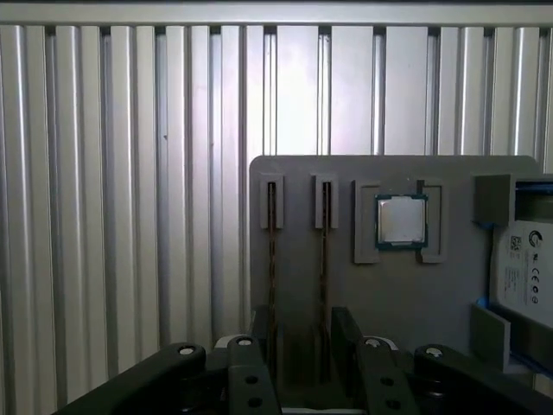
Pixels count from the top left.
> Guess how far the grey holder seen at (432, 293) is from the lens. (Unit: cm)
24.6 centimeters
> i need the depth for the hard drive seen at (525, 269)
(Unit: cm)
20.7 centimeters
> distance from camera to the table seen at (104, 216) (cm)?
25.2 centimeters
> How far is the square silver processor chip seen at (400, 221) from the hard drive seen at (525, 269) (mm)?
78 millimeters
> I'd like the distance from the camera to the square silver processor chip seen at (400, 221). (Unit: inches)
9.1 inches
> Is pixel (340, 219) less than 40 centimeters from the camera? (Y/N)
Y
